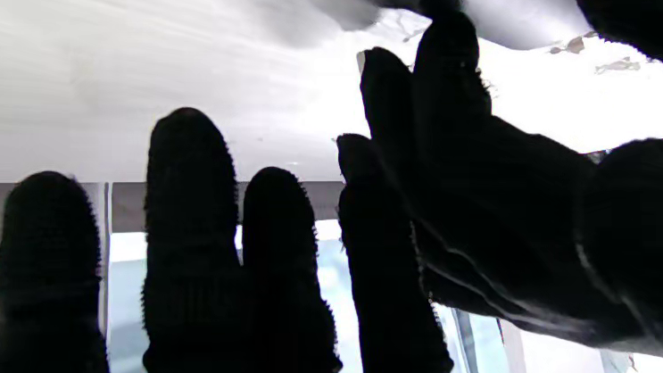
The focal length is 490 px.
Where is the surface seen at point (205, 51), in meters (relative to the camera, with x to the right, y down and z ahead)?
(-0.047, -0.050, 0.177)

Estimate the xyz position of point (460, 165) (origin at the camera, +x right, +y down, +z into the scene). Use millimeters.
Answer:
(34, -6, 131)

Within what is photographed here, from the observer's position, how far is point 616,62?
25.7 centimetres

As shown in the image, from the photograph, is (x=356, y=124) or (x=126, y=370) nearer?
(x=356, y=124)

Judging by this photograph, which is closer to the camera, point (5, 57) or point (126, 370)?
point (5, 57)

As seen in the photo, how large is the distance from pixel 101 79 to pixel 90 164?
18.7cm

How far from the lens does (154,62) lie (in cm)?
18.0

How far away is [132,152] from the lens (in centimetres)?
33.1

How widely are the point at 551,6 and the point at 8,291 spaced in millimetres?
155

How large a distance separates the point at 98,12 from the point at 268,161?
1.024ft

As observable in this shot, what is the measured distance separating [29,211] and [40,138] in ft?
0.643

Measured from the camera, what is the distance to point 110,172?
396 millimetres

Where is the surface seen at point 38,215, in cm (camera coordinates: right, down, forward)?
(-6.1, 0.6, 10.0)

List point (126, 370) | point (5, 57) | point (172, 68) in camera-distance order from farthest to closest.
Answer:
point (126, 370)
point (172, 68)
point (5, 57)

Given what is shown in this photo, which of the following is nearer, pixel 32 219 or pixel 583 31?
pixel 32 219

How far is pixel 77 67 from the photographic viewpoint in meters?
0.173

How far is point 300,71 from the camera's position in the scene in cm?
21.5

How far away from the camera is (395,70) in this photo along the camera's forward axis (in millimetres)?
171

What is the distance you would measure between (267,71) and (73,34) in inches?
3.16

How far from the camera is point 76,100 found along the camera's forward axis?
209 mm

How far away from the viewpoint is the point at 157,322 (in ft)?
0.291

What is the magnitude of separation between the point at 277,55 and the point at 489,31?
8.0 centimetres

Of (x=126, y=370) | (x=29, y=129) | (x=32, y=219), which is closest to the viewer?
(x=32, y=219)
